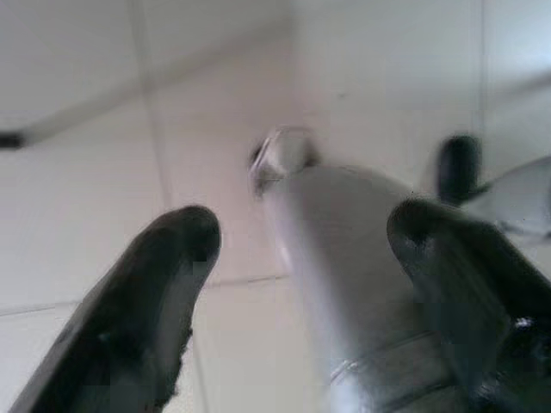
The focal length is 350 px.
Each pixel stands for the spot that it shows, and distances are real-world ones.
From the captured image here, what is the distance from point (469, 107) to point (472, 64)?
0.261 ft

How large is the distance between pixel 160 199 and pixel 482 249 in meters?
0.62

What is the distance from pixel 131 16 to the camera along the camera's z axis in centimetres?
59.5

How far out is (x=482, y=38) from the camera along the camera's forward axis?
2.079ft

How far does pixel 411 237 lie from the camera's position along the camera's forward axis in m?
0.09

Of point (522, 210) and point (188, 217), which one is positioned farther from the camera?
point (522, 210)

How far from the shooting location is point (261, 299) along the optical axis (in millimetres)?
672

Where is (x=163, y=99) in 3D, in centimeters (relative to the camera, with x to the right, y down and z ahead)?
(-20.5, -18.9, 61.8)

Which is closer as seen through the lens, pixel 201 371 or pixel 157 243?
pixel 157 243

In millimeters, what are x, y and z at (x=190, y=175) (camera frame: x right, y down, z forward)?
(-159, -54, 633)

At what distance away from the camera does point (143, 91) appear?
61.5 centimetres

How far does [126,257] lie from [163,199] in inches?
23.19

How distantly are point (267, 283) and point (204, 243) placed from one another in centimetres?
59.0

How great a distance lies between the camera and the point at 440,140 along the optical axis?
2.103 ft

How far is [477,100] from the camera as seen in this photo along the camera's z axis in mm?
641

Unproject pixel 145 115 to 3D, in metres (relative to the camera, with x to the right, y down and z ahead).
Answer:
(-0.238, -0.161, 0.621)

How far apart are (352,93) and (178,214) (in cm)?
59.0

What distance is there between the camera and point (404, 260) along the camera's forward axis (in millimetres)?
98

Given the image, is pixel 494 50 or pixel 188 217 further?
pixel 494 50

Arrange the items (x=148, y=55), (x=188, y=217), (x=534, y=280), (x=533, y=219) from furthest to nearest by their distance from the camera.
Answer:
(x=148, y=55) > (x=533, y=219) > (x=188, y=217) > (x=534, y=280)

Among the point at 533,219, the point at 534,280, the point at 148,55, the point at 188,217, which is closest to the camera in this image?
the point at 534,280

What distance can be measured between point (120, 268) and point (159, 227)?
0.02 meters

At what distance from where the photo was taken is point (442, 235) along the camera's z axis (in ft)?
0.25
